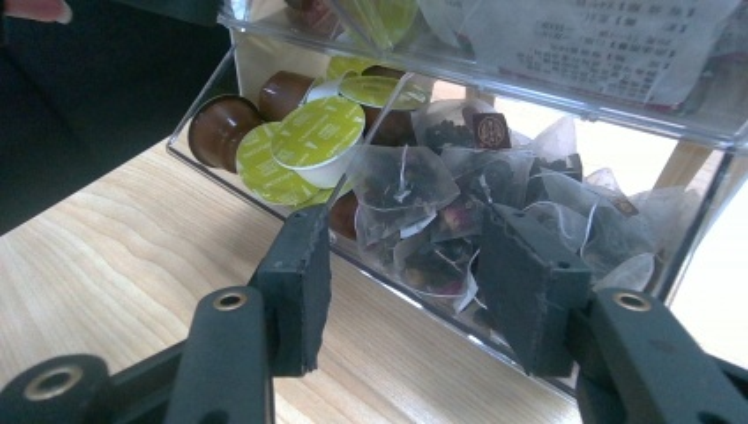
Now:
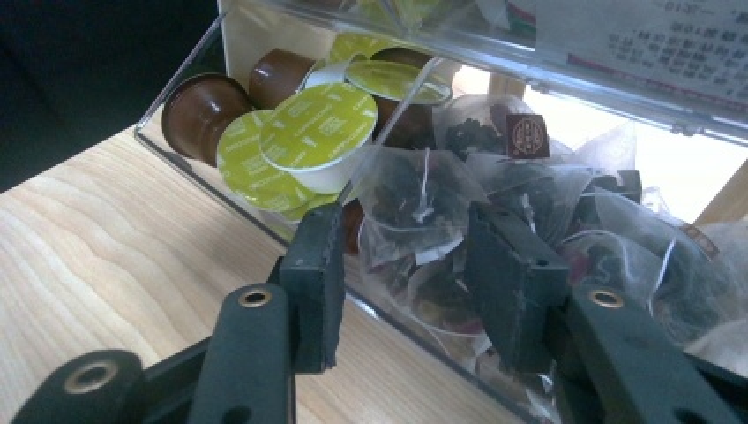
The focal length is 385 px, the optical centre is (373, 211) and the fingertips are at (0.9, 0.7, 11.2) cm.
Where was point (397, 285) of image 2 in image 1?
[388, 258]
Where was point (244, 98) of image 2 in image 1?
[255, 113]
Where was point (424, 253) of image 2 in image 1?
[406, 229]
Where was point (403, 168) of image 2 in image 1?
[387, 162]
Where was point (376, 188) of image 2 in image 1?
[366, 178]
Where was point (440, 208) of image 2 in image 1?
[418, 191]
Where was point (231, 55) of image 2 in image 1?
[243, 78]
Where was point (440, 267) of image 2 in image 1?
[419, 239]
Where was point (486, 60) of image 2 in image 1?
[443, 74]
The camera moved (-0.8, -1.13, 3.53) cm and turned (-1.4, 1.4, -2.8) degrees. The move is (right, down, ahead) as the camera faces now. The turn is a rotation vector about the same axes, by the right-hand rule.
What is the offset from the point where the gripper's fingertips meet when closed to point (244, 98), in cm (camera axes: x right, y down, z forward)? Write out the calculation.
Match in image 1: (255, 113)
Lens distortion: small
Without the rotation = (255, 113) rotated by (1.4, -1.4, 2.8) degrees = (249, 96)
Shift in x = 249 - 244 = 5 px, too small to triangulate
Depth by eye: about 21.2 cm
Right of the camera = (x - centre x) * depth / focal length = (244 - 373) * 21.2 / 385 = -7.1 cm
Down from the camera = (y - centre y) * depth / focal length = (98 - 211) * 21.2 / 385 = -6.2 cm
Offset = (right, down, depth) - fingertips = (-7.1, -6.2, 21.2) - (0.9, 0.7, 11.2) = (-8.0, -6.9, 10.0) cm
Would closing now pinch that exact spot? no
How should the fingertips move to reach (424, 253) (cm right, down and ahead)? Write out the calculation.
Match in image 1: (406, 229)
Lens distortion: small
Without the rotation = (406, 229) rotated by (1.4, -1.4, 2.8) degrees = (396, 221)
Shift in y = 221 - 253 = -32 px
Pixels from centre = 221 - 211 = 10 px
Depth = (focal length * move down - pixels from centre * move ahead) / shift = (385 * (-1.13) - 10 * 3.53) / (-32) = (-435.05 - 35.3) / (-32) = -470.35 / (-32) = 14.7 cm
Right of the camera = (x - centre x) * depth / focal length = (424 - 373) * 14.7 / 385 = 1.9 cm
Down from the camera = (y - centre y) * depth / focal length = (253 - 211) * 14.7 / 385 = 1.6 cm
Offset = (right, down, depth) - fingertips = (1.9, 1.6, 14.7) - (0.9, 0.7, 11.2) = (1.0, 0.9, 3.5) cm
Would closing now pinch that exact spot? no
